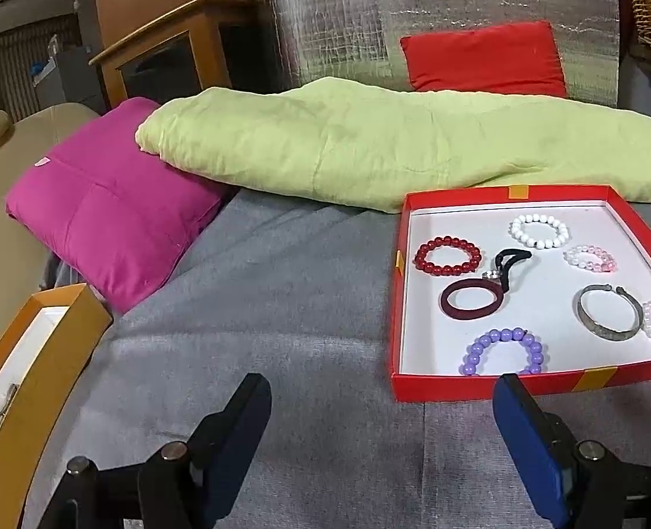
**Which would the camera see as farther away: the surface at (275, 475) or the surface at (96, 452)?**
The surface at (96, 452).

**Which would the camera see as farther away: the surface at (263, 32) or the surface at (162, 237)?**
The surface at (263, 32).

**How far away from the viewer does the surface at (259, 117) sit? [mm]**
About 451 mm.

